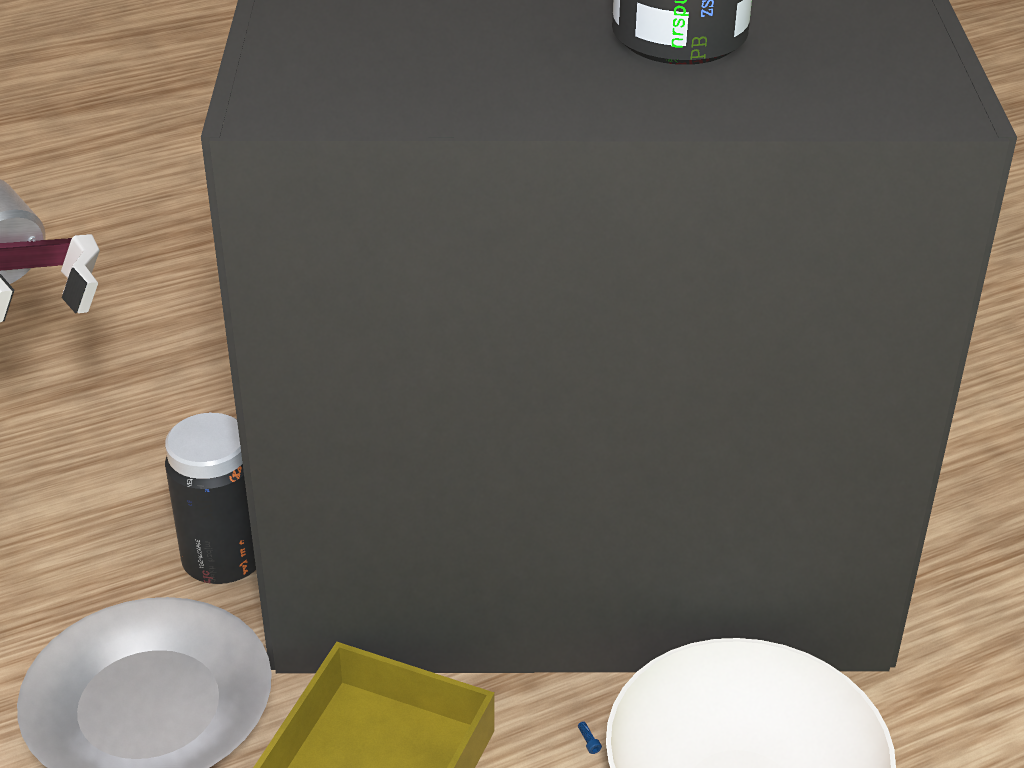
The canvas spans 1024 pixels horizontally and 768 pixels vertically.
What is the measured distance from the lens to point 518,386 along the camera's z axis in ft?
3.08

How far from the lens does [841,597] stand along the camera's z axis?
1.05 metres

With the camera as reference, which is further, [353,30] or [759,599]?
[759,599]

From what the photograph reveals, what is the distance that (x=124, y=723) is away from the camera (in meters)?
1.05

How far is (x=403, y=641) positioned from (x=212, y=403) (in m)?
0.33

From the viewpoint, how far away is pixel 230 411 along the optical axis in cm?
130.7

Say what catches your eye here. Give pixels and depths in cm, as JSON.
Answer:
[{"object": "jar", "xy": [210, 498], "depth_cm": 109.8}, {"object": "plate", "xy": [145, 688], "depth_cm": 107.6}]

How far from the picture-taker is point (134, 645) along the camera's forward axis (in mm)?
1103

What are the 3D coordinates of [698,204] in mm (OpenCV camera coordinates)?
(99, -95, 864)

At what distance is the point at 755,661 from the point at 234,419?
38.6 centimetres

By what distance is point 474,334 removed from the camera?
0.92 meters

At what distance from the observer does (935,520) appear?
1.21m

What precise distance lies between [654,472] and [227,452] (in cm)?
29.7

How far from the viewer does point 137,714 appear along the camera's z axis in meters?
1.06

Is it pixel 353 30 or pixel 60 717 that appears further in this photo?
pixel 60 717

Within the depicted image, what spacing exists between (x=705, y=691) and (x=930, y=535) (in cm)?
25.1

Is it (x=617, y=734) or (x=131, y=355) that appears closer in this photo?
(x=617, y=734)

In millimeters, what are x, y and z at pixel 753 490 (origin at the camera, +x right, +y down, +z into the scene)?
(147, 65, 993)
